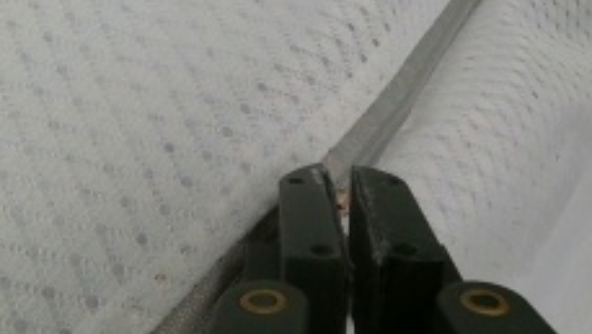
Please determine how far apart the zipper at (407, 78) and the spot at pixel (14, 22) are. Use inches. Just the number. 4
Which is nearer to us in this shot, the zipper at (407, 78) or the spot at pixel (164, 16)? spot at pixel (164, 16)
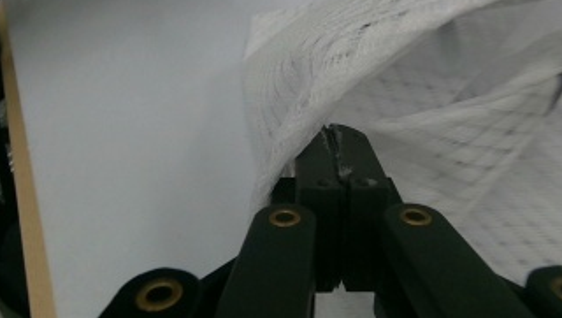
Please determine how far apart the spot at pixel (79, 39) and the spot at pixel (508, 25) are. Use inches. Just the number. 11
Which is nearer to us in this shot, the spot at pixel (79, 39) or the spot at pixel (183, 183)? spot at pixel (183, 183)
